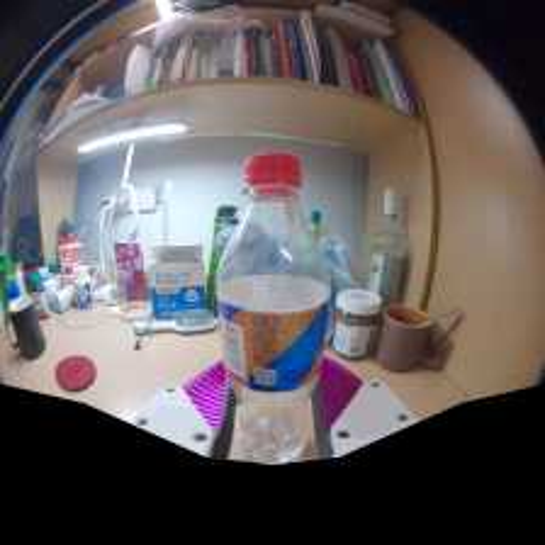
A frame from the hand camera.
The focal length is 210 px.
From the spot at 417,147, how far is the spot at 380,371 in cm? Leave out the unit.

46.2

What depth would a depth sensor at the camera report for the spot at 227,302 in cm? Leave out the unit.

8.8

Which of these is closer to the viewer: the spot at 417,147 or the spot at 113,164?

spot at 417,147

The spot at 375,334 is further than the spot at 283,159 by how much in cm? Leave out the unit.

26.0

How much distance separates the camera from the spot at 366,132 in cm? Leave out the unit.

40.1

Where along the depth axis is the spot at 380,371, counting from the camera in cm? Leave out the unit.

30.3

What is the true 3D distance from the spot at 366,132 to the spot at 227,302 in cm? Leave out the unit.

53.3

